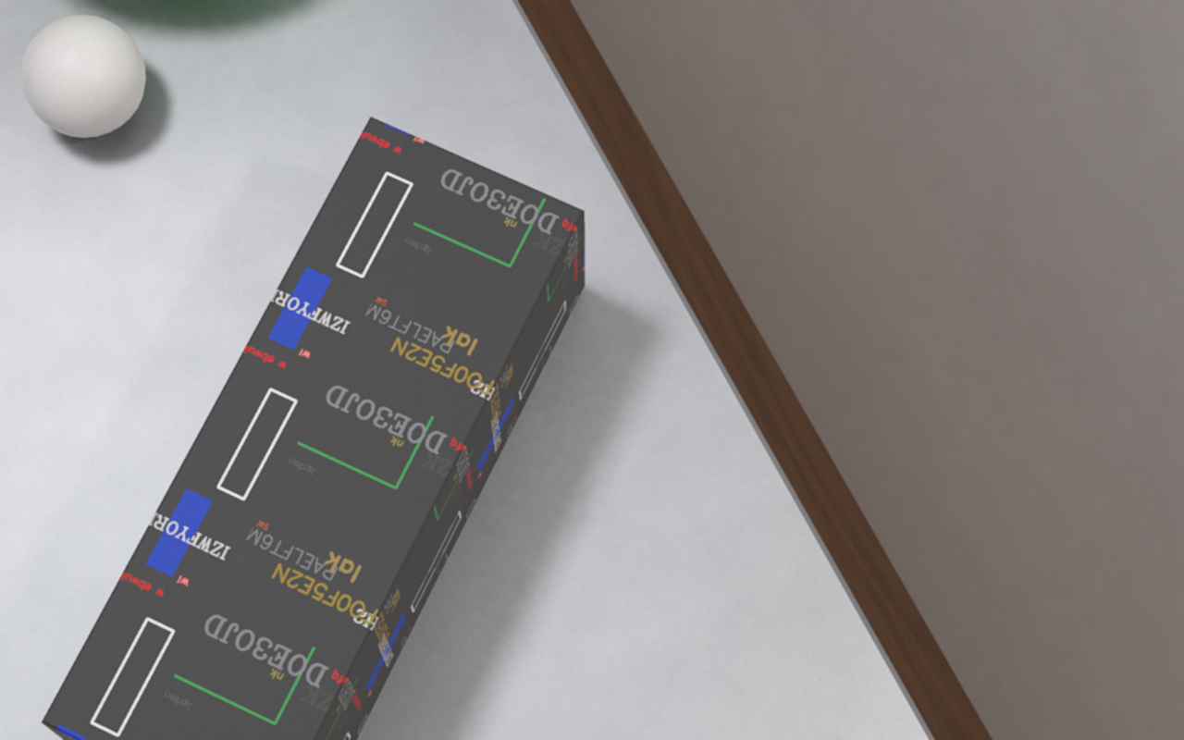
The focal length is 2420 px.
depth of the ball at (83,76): 77 cm
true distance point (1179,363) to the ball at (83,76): 51 cm
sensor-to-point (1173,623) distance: 122 cm
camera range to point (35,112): 79 cm
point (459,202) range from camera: 73 cm
